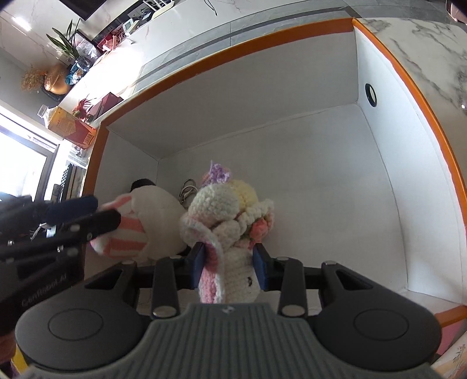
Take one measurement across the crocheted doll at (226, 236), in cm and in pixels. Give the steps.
Real span: about 5.3 cm
Opposite edges: (180, 227), (257, 242)
Apparent span = sqrt((257 - 180)^2 + (242 - 227)^2) = 78 px
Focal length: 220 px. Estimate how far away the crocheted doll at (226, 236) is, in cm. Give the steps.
Distance from the camera = focal length * real span / apparent span = 220 * 5.3 / 78 = 14.9 cm
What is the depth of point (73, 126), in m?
0.43
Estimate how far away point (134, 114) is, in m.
0.22
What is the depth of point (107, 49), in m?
1.29
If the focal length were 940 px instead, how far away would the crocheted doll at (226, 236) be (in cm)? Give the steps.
Distance from the camera = focal length * real span / apparent span = 940 * 5.3 / 78 = 63.9 cm
